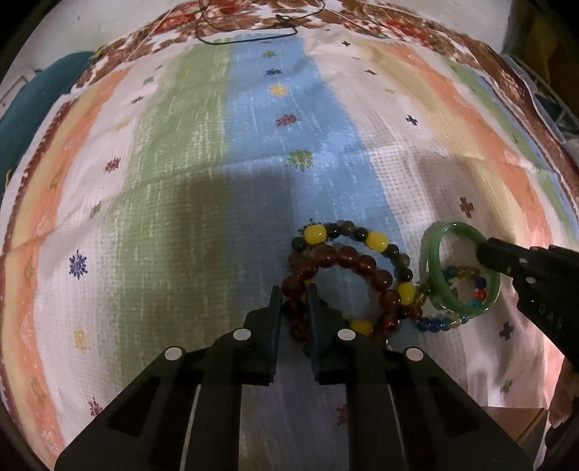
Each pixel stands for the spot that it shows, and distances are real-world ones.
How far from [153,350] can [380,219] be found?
0.170 metres

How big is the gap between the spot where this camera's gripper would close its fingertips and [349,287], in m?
0.034

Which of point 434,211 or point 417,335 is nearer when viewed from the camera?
point 417,335

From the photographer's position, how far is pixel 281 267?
131 millimetres

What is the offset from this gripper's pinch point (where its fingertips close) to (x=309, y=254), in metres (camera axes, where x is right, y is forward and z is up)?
(0.010, 0.002, 0.025)

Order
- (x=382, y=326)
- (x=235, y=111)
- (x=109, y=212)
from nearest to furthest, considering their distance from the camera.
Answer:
1. (x=382, y=326)
2. (x=109, y=212)
3. (x=235, y=111)

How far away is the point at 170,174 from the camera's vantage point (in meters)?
0.154

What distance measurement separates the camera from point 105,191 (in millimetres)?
148

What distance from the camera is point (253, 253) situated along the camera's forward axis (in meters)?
0.133

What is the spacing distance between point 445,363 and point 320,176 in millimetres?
161

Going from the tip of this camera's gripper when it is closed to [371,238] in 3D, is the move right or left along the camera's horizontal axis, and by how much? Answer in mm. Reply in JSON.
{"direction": "right", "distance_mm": 49}

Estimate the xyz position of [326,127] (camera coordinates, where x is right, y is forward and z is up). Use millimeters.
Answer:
(29, 176, 98)

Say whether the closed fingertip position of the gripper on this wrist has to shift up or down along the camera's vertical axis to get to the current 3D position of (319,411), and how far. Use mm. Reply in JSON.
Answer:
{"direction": "down", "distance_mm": 62}

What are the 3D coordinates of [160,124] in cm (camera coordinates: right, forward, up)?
(-14.0, 18.0, 12.1)

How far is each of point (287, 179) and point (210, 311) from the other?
0.332 ft

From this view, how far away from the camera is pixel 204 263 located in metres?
0.129

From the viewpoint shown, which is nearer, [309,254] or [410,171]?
[309,254]

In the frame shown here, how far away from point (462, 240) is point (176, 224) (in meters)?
0.213

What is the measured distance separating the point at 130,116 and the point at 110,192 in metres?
0.122

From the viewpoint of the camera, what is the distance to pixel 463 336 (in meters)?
0.112

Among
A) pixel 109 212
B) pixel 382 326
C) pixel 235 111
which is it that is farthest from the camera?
pixel 235 111

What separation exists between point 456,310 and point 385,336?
5.5cm

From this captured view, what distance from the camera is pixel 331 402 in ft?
0.329

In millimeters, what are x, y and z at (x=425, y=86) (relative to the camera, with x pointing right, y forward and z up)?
(204, 237, 234)

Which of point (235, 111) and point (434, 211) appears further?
point (235, 111)

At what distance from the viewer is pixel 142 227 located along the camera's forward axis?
0.440 ft

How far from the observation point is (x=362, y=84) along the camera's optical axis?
0.710 feet
